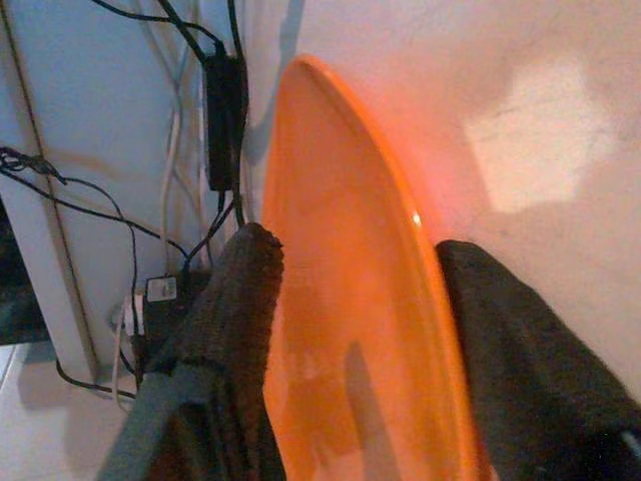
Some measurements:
Prompt: How much farther from the viewer is pixel column 86, row 85 than pixel column 193, row 387? Measure in millimetres.
Response: 320mm

Prompt: What distance is pixel column 164, row 169 from the camera at? Measure in millimetres.
Response: 452mm

Prompt: Of pixel column 389, row 441 and pixel column 52, row 149, which is a longer way from the camera?
Response: pixel column 52, row 149

Prompt: Is pixel column 550, row 153 located more distant from the camera compared to pixel column 297, row 35? True or false?
Response: false

